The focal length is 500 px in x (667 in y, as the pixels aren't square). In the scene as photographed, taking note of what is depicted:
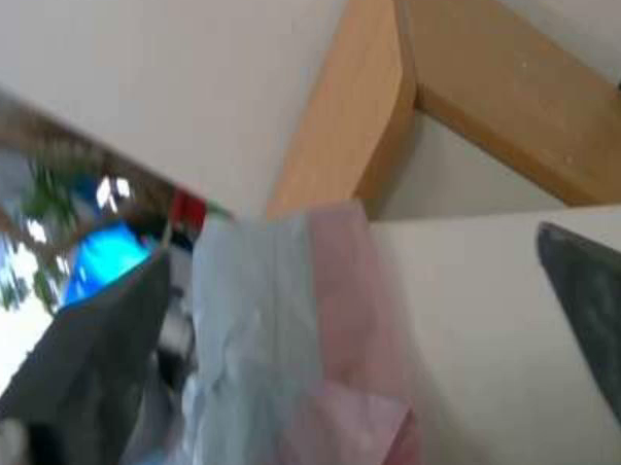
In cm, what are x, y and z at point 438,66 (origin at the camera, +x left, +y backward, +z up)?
(-9.5, -37.0, 9.3)

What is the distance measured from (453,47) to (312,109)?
26.4cm

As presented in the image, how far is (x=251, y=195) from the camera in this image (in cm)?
81.6

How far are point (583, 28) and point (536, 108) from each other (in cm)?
30.9

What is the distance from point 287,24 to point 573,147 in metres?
0.397

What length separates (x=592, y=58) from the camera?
67.4cm

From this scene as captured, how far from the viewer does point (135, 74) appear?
2.388ft

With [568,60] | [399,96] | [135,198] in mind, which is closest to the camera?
[399,96]

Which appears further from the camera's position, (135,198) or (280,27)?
(135,198)

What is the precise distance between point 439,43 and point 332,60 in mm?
236

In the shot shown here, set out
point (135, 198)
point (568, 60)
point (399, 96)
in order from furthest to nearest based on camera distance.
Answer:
point (135, 198)
point (568, 60)
point (399, 96)

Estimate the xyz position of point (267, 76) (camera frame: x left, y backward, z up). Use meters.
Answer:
(0.062, -0.715, 0.167)

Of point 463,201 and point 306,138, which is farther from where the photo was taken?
point 306,138

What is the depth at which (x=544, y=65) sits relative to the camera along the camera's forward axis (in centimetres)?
53.7

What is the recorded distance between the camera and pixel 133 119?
763mm

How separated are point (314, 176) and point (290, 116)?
0.823 feet

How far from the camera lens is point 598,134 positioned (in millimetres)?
475

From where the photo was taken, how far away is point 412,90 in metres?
0.332

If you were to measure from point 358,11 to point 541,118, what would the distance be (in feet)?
0.720

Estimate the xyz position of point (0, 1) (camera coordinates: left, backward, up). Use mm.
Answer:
(429, -690, 240)

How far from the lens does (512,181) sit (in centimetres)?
36.8

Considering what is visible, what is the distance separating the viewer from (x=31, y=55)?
72.5cm

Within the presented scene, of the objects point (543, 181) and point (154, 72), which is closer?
point (543, 181)
